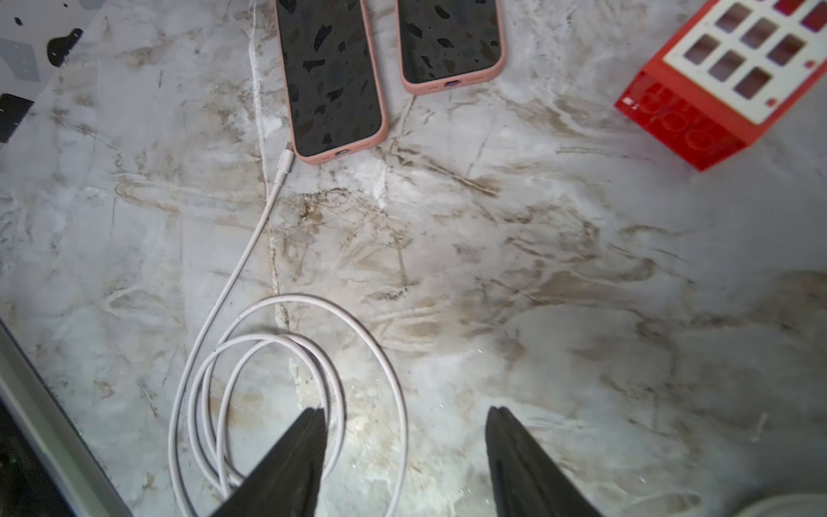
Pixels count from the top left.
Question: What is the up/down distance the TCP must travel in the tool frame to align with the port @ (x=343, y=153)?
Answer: Offset is 5.6 cm up.

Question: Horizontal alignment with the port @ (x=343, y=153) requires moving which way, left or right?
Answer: Should be left.

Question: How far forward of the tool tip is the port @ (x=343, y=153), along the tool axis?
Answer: About 16.1 cm.

